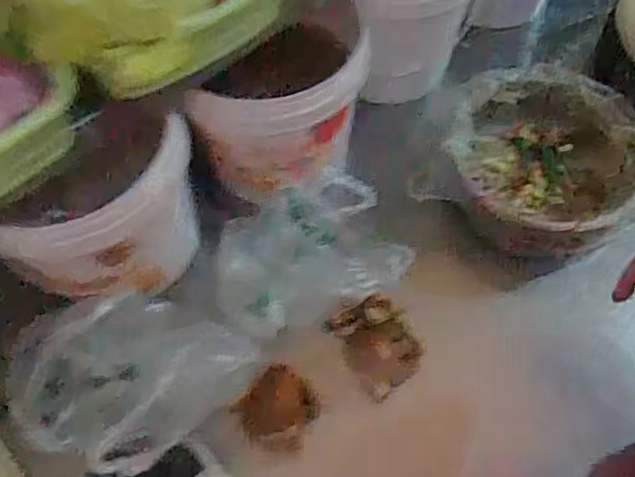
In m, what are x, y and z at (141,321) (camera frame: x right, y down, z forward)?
(-0.194, 0.092, 0.631)

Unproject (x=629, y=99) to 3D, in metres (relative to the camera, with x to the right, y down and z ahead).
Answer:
(0.415, -0.185, 0.748)

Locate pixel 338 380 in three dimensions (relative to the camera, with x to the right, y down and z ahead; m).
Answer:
(0.024, 0.159, 0.637)

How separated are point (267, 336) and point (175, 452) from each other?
153 millimetres

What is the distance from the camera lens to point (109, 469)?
1.811ft

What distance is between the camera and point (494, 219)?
2.402 ft

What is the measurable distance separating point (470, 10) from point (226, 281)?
474mm

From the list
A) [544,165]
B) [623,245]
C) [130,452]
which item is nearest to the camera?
[130,452]

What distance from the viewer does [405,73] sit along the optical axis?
79.8 centimetres

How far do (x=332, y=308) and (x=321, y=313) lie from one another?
1.4 centimetres

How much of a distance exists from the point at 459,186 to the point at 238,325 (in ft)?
1.153

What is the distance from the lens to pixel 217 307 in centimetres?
65.6

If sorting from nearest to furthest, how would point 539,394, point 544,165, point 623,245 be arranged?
1. point 539,394
2. point 623,245
3. point 544,165

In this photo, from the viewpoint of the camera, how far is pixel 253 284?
65.8cm

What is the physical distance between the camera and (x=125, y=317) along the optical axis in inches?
24.59

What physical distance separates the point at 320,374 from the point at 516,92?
464 mm

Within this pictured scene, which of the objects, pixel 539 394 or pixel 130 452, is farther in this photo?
pixel 539 394

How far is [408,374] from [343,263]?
146 millimetres

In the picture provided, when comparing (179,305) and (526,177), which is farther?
(526,177)

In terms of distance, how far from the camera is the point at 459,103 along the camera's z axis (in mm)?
790

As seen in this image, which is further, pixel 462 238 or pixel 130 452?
pixel 462 238

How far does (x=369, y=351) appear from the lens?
0.643 m

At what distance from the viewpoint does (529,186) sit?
769 mm
